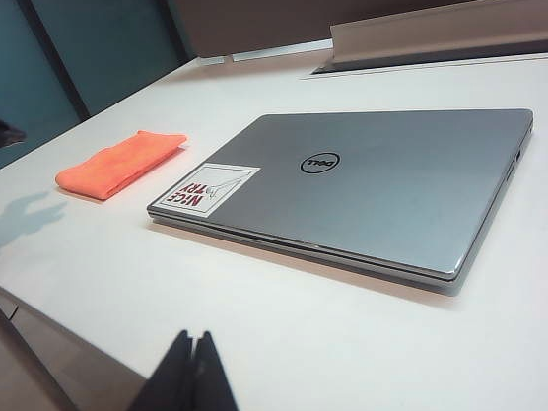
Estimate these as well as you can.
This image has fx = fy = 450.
**Question:** If air were blown at the laptop from the photo's middle outward, which way would the laptop be pushed, right or left?
**Answer:** right

**Question:** From the point of view of a person staring straight into this camera, is the laptop toward their right or left?
**Answer:** left

